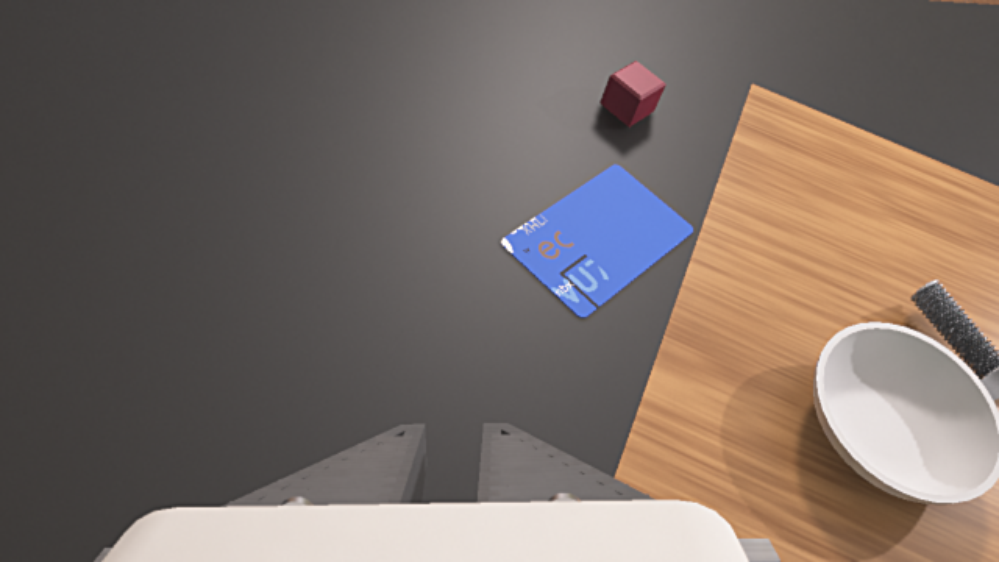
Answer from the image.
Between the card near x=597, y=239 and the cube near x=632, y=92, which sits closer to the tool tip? the card
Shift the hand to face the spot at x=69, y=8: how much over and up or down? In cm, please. 21.1 centimeters left and 9.5 centimeters up
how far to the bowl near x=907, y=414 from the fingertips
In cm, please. 28.1 centimeters
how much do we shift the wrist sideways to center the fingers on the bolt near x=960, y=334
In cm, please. 22.1 centimeters right
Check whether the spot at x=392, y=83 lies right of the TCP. no
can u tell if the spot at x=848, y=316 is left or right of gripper right
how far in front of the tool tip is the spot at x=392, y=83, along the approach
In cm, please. 29.9 centimeters
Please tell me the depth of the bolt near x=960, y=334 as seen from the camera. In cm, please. 37.9 centimeters
